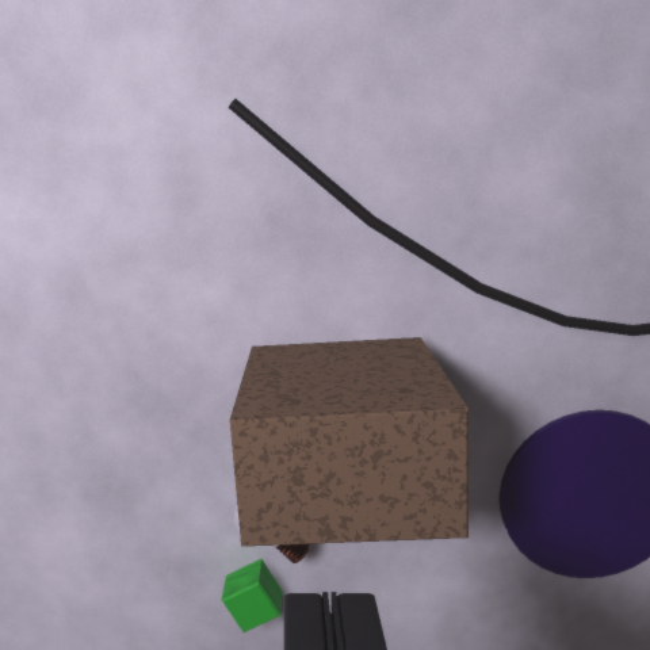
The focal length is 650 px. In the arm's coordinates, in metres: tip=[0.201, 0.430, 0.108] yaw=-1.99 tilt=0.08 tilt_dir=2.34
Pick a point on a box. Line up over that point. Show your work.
Box: pixel (348, 444)
Where the gripper would land: (321, 470)
Offset right in the image ≈ 0.010 m
Offset up in the image ≈ 0.010 m
Image right, in the arm's axes = (cos(yaw), sin(yaw)) = (cos(-1.99), sin(-1.99)) = (-0.407, -0.913)
Image up, in the arm's axes = (-sin(yaw), cos(yaw)) = (0.913, -0.407)
Move = offset right · image right + offset up · image up = 0.010 · (-0.407, -0.913) + 0.010 · (0.913, -0.407) = (0.005, -0.013) m
Target = tip + move = (0.201, 0.430) + (0.005, -0.013) = (0.206, 0.417) m
Distance to move = √(0.005² + (-0.013)²) = 0.014 m
Lined up already (within 0.02 m)? 0.014 < 0.02, so yes
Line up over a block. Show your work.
Block: pixel (252, 595)
Where the gripper would land: (321, 470)
Offset right in the image ≈ -0.033 m
Offset up in the image ≈ -0.108 m
Image right, in the arm's axes = (cos(yaw), sin(yaw)) = (cos(-1.99), sin(-1.99)) = (-0.407, -0.913)
Image up, in the arm's axes = (-sin(yaw), cos(yaw)) = (0.913, -0.407)
Move = offset right · image right + offset up · image up = -0.033 · (-0.407, -0.913) + (-0.108) · (0.913, -0.407) = (-0.085, 0.074) m
Target = tip + move = (0.201, 0.430) + (-0.085, 0.074) = (0.116, 0.504) m
Distance to move = √((-0.085)² + 0.074²) = 0.113 m
Lined up already (within 0.02 m)? 0.113 ≥ 0.02, so no
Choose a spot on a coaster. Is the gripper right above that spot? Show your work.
Coaster: pixel (593, 493)
Where the gripper would land: (321, 470)
Offset right in the image ≈ 0.141 m
Offset up in the image ≈ -0.059 m
Image right, in the arm's axes = (cos(yaw), sin(yaw)) = (cos(-1.99), sin(-1.99)) = (-0.407, -0.913)
Image up, in the arm's axes = (-sin(yaw), cos(yaw)) = (0.913, -0.407)
Move = offset right · image right + offset up · image up = 0.141 · (-0.407, -0.913) + (-0.059) · (0.913, -0.407) = (-0.111, -0.105) m
Target = tip + move = (0.201, 0.430) + (-0.111, -0.105) = (0.090, 0.325) m
Distance to move = √((-0.111)² + (-0.105)²) = 0.153 m
Lined up (within 0.02 m)? 0.153 ≥ 0.02, so no
